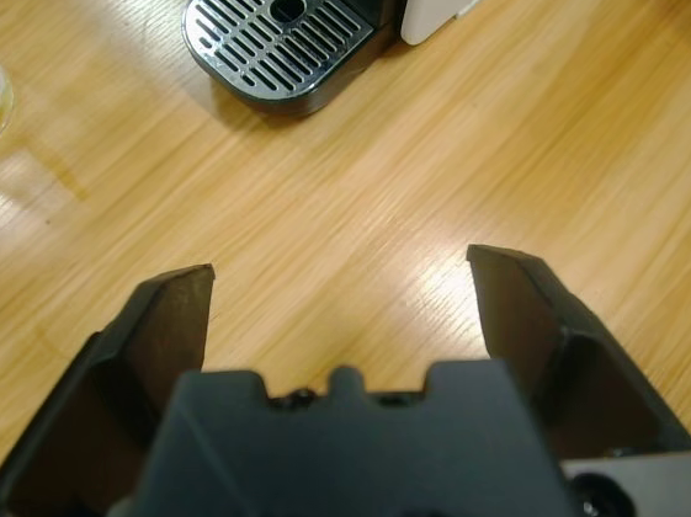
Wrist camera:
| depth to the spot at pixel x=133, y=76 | 21.1 cm |
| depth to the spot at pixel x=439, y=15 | 21.7 cm |
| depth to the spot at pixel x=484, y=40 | 23.4 cm |
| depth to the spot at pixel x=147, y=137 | 20.3 cm |
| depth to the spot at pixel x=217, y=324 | 18.1 cm |
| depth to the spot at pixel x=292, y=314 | 18.5 cm |
